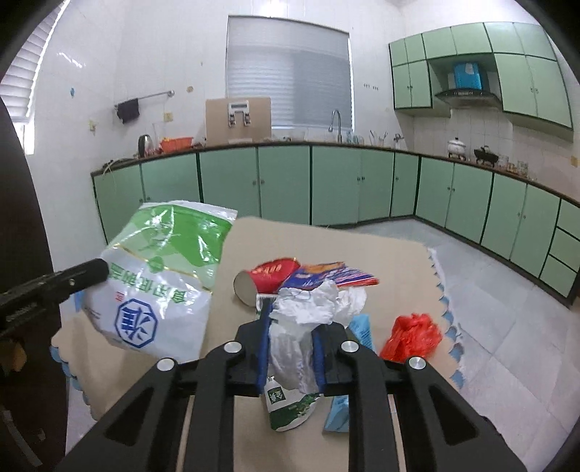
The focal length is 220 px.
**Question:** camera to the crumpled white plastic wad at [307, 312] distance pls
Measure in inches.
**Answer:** 4.1 inches.

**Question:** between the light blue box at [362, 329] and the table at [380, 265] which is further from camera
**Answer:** The table.

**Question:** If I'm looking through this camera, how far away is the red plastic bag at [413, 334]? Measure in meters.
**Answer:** 0.180 meters.

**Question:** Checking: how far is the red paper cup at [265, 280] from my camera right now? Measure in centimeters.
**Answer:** 29.3 centimeters.

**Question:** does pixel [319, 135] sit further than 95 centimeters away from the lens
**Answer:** Yes.

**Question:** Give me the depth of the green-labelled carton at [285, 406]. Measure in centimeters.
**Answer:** 15.4 centimeters.

